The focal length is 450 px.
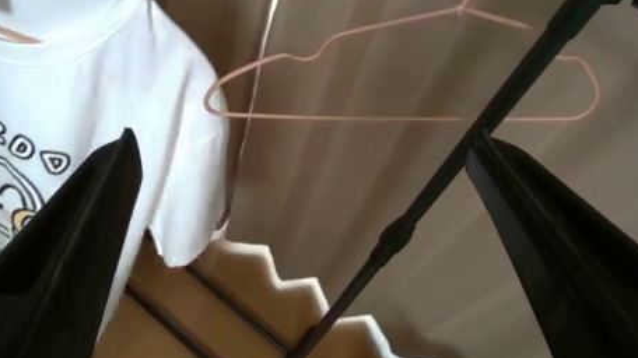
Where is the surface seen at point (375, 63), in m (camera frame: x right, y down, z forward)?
(0.096, -0.203, 0.799)

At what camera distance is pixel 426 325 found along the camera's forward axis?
1.166 metres

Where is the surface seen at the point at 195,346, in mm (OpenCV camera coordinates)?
(-343, 460, 1211)

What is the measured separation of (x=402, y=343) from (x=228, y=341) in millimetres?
483

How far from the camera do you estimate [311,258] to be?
1.330 meters

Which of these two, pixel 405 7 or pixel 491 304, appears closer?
pixel 405 7

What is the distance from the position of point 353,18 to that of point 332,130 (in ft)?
0.840

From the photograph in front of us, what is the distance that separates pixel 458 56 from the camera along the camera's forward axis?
0.706m

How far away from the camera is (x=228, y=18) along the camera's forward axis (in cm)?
92.8

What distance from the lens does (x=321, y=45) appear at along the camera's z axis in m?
0.849

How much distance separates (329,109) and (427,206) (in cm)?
46.7

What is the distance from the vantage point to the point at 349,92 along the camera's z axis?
88.2cm

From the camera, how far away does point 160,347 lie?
1186 millimetres

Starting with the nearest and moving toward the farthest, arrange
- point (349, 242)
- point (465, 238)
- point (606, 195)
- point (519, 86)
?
point (519, 86) < point (606, 195) < point (465, 238) < point (349, 242)

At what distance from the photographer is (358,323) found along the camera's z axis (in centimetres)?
138.3

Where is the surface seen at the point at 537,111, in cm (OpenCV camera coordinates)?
(30.8, -9.7, 67.0)

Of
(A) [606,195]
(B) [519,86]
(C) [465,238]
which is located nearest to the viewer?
(B) [519,86]

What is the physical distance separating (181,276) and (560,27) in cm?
121.1

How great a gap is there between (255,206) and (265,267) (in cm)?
24.6

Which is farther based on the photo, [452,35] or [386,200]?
[386,200]

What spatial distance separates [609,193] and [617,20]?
0.256 m

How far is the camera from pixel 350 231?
1.170 m

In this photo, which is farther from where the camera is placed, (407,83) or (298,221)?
(298,221)
